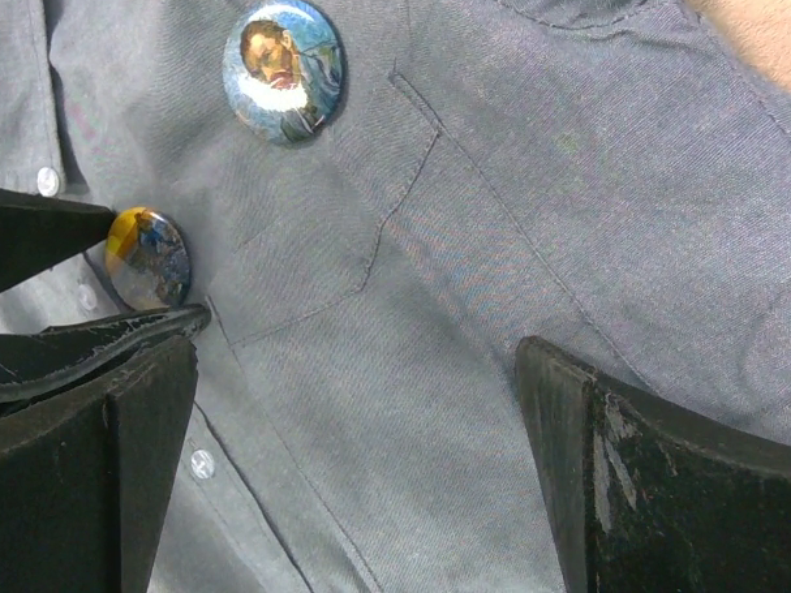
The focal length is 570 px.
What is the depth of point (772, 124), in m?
0.124
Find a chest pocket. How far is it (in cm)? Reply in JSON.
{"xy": [344, 176], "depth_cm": 17.6}
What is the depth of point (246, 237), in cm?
19.6
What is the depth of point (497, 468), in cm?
16.6
